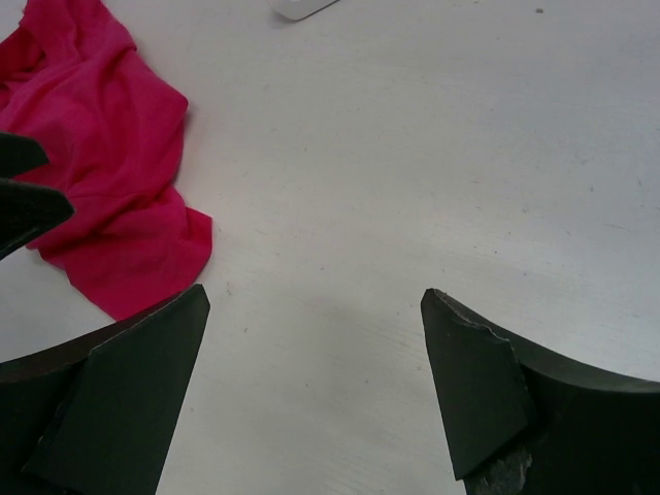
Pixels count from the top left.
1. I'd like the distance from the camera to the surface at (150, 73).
386 millimeters
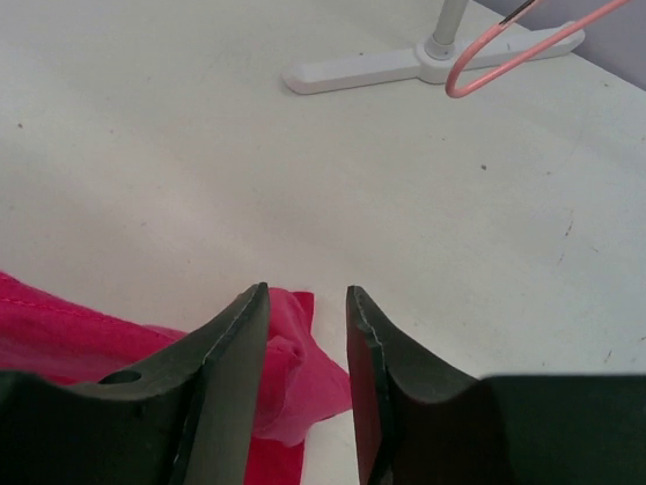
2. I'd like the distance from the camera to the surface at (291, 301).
434 millimeters
